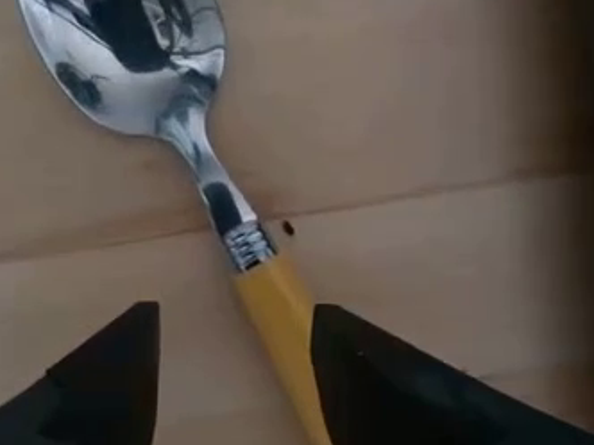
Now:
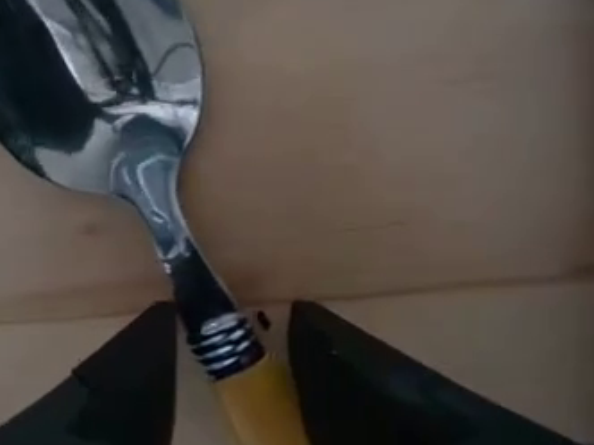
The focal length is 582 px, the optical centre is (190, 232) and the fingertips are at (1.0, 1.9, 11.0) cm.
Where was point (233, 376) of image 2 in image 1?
[251, 268]
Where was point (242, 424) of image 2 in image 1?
[256, 312]
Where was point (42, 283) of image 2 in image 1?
[104, 213]
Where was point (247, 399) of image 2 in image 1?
[261, 290]
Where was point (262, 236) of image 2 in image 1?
[278, 165]
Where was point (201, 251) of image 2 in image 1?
[229, 177]
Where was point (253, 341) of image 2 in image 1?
[270, 242]
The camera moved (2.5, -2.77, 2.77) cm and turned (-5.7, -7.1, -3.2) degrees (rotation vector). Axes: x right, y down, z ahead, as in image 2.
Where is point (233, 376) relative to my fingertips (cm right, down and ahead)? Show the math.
In image 1: (251, 268)
Lens distortion: small
Corrected for the turn = (251, 268) rotated by (5.7, 7.1, 3.2) degrees = (325, 216)
Disparity in y = 216 − 376 = -160 px
Pixels from centre = 216 − 232 = -16 px
Depth = (focal length × move down − pixels from centre × move ahead) / disparity = (582 × (-2.77) − (-16) × 2.77) / (-160) = (-1612.14 − (-44.32)) / (-160) = -1567.82 / (-160) = 9.8 cm
Right of the camera = (x − centre x) × depth / focal length = (233 − 190) × 9.8 / 582 = 0.7 cm
Down from the camera = (y − centre y) × depth / focal length = (376 − 232) × 9.8 / 582 = 2.4 cm
Offset = (right, down, depth) − fingertips = (0.7, 2.4, 9.8) − (1.0, 1.9, 11.0) = (-0.3, 0.5, -1.2) cm
Would closing now pinch that exact spot? yes
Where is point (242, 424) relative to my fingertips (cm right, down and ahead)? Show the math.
In image 1: (256, 312)
Lens distortion: small
Corrected for the turn = (256, 312) rotated by (5.7, 7.1, 3.2) degrees = (326, 260)
Disparity in y = 260 − 424 = -164 px
Pixels from centre = 260 − 232 = 28 px
Depth = (focal length × move down − pixels from centre × move ahead) / disparity = (582 × (-2.77) − 28 × 2.77) / (-164) = (-1612.14 − 77.56) / (-164) = -1689.7 / (-164) = 10.3 cm
Right of the camera = (x − centre x) × depth / focal length = (242 − 190) × 10.3 / 582 = 0.9 cm
Down from the camera = (y − centre y) × depth / focal length = (424 − 232) × 10.3 / 582 = 3.4 cm
Offset = (right, down, depth) − fingertips = (0.9, 3.4, 10.3) − (1.0, 1.9, 11.0) = (-0.1, 1.5, -0.7) cm
Would closing now pinch that exact spot? maybe
